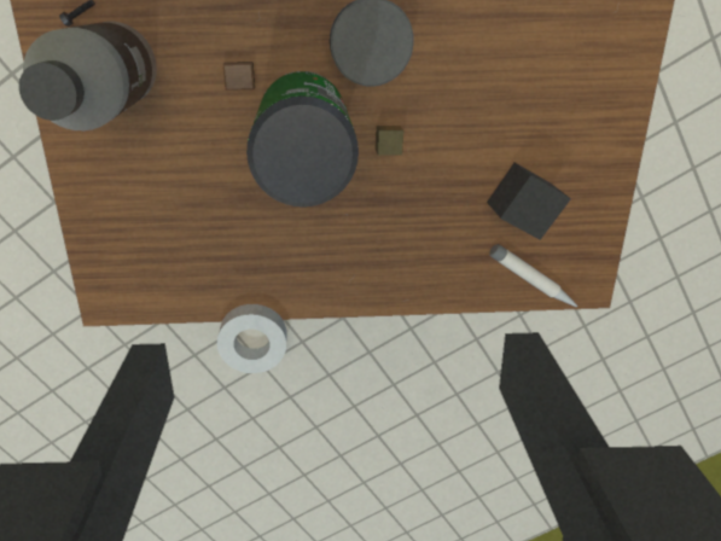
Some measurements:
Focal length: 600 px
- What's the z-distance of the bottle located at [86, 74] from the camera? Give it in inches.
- Maybe 12.8in.
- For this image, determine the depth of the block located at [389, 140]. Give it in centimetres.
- I'd estimate 45.2cm.
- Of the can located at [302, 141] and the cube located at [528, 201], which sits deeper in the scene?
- The cube lies farther out.
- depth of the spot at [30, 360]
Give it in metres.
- It's 0.528m away.
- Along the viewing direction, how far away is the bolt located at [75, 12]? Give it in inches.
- About 15.9in.
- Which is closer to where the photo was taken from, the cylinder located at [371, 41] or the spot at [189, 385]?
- That would be the cylinder located at [371, 41].
